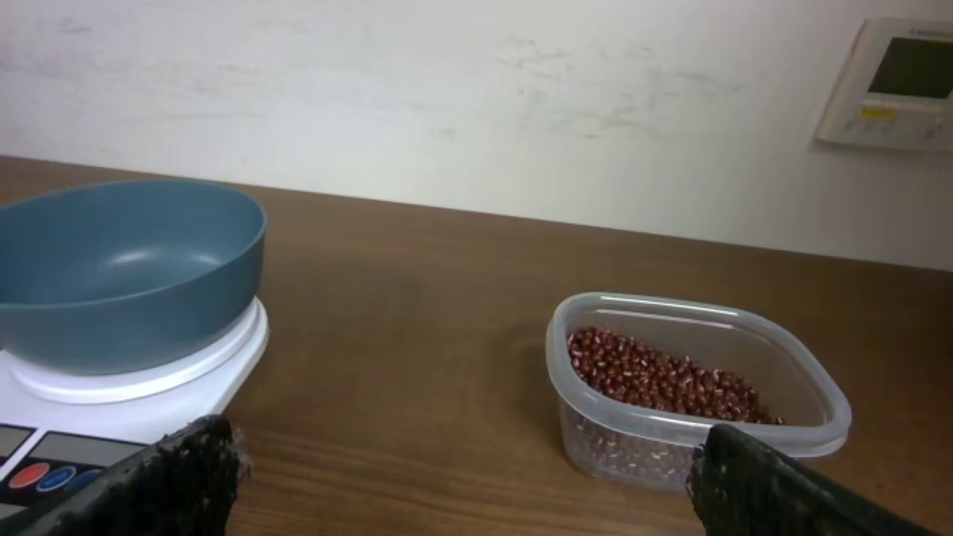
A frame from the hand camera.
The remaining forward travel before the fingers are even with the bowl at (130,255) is 10.2 inches.
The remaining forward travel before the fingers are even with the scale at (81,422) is 5.3 inches.
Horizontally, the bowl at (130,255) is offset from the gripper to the left.
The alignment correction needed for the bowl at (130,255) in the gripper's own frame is 10.3 inches left and 2.8 inches down.
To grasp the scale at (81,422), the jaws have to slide left.
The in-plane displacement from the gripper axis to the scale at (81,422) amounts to 8.6 inches left and 4.7 inches down.
